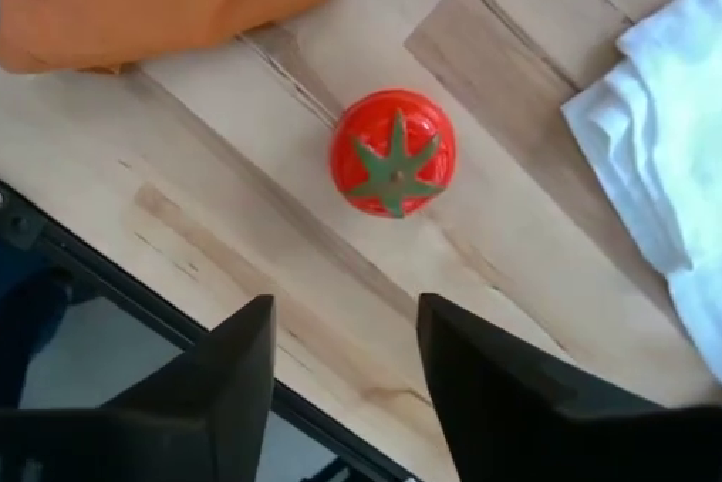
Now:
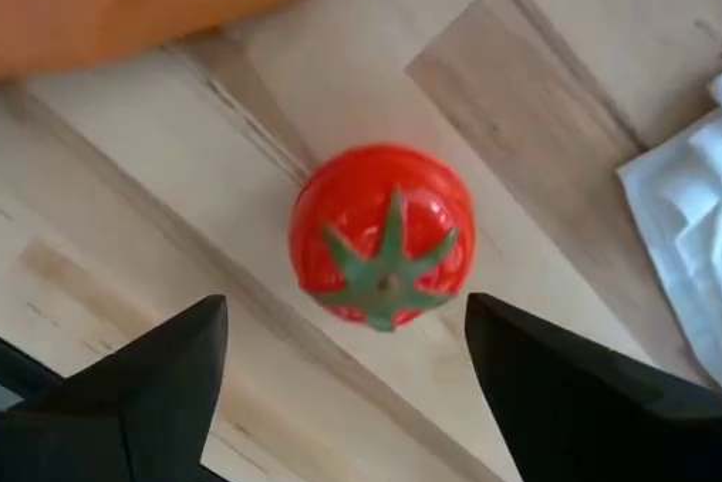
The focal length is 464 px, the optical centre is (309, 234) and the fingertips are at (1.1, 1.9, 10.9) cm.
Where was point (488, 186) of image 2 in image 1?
[468, 125]
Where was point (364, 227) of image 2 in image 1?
[379, 139]
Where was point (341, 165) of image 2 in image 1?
[362, 102]
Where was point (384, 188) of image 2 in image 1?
[390, 114]
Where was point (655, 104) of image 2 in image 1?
[581, 58]
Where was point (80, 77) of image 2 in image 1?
[181, 61]
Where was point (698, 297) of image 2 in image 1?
[635, 205]
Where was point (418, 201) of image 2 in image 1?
[414, 120]
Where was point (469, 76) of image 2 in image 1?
[448, 46]
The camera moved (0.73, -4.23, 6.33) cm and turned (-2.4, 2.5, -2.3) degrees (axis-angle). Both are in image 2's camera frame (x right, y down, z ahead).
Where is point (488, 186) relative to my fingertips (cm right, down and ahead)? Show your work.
In image 1: (468, 125)
Lens distortion: small
With the camera's turn undone = (468, 125) rotated by (2.4, -2.5, 2.3) degrees = (452, 112)
Disparity in y = 112 - 186 = -74 px
Pixels from centre = 112 - 234 = -122 px
Depth = (focal length × move down - pixels from centre × move ahead) / disparity = (464 × (-4.23) - (-122) × 6.33) / (-74) = (-1962.72 - (-772.26)) / (-74) = -1190.46 / (-74) = 16.1 cm
Right of the camera = (x - centre x) × depth / focal length = (488 - 309) × 16.1 / 464 = 6.2 cm
Down from the camera = (y - centre y) × depth / focal length = (186 - 234) × 16.1 / 464 = -1.7 cm
From the fingertips = (right, down, depth) - fingertips = (6.2, -1.7, 16.1) - (1.1, 1.9, 10.9) = (5.1, -3.6, 5.2) cm
Between the fingers? no
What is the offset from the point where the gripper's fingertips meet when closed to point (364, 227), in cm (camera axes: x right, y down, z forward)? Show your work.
In image 1: (379, 139)
Lens distortion: small
With the camera's turn undone = (379, 139) rotated by (2.4, -2.5, 2.3) degrees = (363, 122)
Disparity in y = 122 - 227 = -105 px
Pixels from centre = 122 - 234 = -112 px
Depth = (focal length × move down - pixels from centre × move ahead) / disparity = (464 × (-4.23) - (-112) × 6.33) / (-105) = (-1962.72 - (-708.96)) / (-105) = -1253.76 / (-105) = 11.9 cm
Right of the camera = (x - centre x) × depth / focal length = (364 - 309) × 11.9 / 464 = 1.4 cm
Down from the camera = (y - centre y) × depth / focal length = (227 - 234) × 11.9 / 464 = -0.2 cm
From the fingertips = (right, down, depth) - fingertips = (1.4, -0.2, 11.9) - (1.1, 1.9, 10.9) = (0.3, -2.1, 1.0) cm
Between the fingers? no
